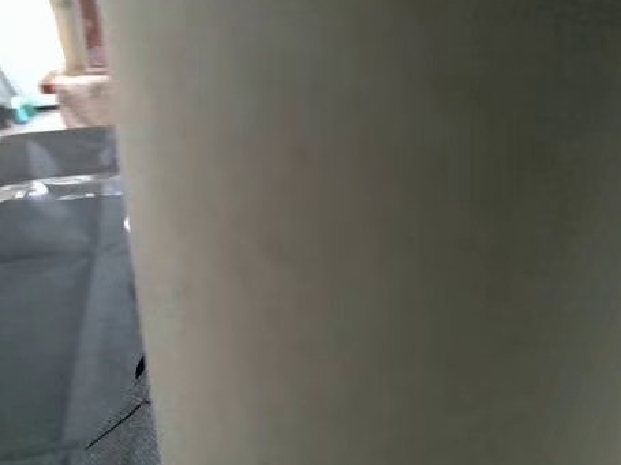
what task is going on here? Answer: can't tell, the view is mostly blocked
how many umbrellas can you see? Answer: none
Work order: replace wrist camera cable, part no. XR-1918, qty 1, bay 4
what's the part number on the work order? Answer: XR-1918
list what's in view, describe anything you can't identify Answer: A big blurry beige-grey surface up close, a dark grey sheet-like surface, a shiny strip, a bit of grey textured material and a blurry bright background with a small teal item.
which is deeper the point at 44,348 or the point at 269,202
Reply in plain English. Answer: In this photo, of the point at 44,348 and the point at 269,202, the more distant one is the point at 44,348.
